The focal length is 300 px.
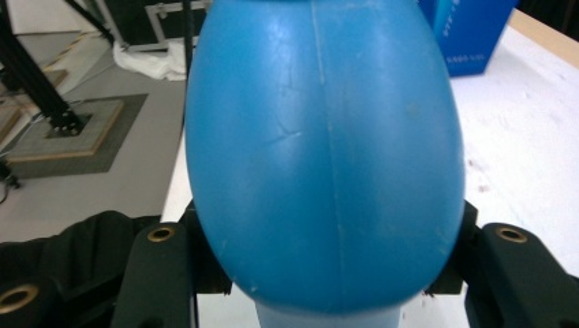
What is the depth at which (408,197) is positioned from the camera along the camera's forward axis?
5.7cm

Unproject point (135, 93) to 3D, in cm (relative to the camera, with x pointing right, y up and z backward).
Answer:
(-85.2, 39.0, -164.5)

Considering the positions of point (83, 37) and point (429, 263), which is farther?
point (83, 37)

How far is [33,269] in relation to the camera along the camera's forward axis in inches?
13.39

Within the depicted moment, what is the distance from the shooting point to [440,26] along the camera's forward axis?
332 millimetres

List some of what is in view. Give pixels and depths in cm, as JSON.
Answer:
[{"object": "bottle", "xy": [321, 149], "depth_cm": 5.4}]

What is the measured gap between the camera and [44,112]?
132.3 cm

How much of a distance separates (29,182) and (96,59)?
111.9 centimetres

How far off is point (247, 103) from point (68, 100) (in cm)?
203.2

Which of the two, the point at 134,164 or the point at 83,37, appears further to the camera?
the point at 83,37

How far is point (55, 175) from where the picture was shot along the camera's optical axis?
1252 mm

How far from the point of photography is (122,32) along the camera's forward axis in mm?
1744

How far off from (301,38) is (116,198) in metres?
1.283

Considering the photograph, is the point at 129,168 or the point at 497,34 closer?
the point at 497,34

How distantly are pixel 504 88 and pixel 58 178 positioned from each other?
1.524 m

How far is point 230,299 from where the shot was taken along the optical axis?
0.212 metres

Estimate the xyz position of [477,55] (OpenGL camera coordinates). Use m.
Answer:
(0.231, 0.133, -0.361)

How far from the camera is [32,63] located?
1211mm
